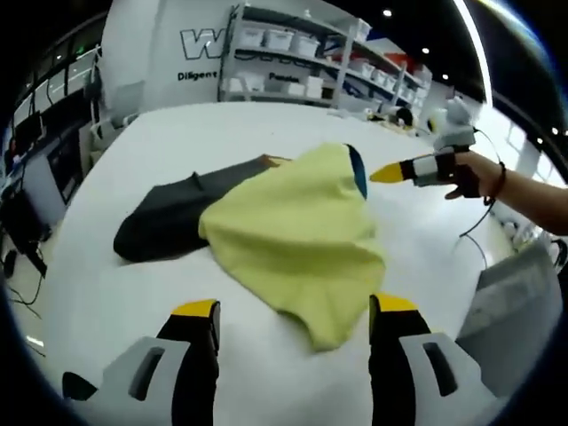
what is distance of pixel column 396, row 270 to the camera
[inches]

7.9

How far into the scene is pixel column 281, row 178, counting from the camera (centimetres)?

23.7

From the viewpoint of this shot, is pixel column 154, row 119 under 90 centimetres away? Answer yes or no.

Yes.

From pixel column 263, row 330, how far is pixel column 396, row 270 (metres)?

0.171

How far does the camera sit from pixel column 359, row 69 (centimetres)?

218.3

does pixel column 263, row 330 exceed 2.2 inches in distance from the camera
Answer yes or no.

Yes.

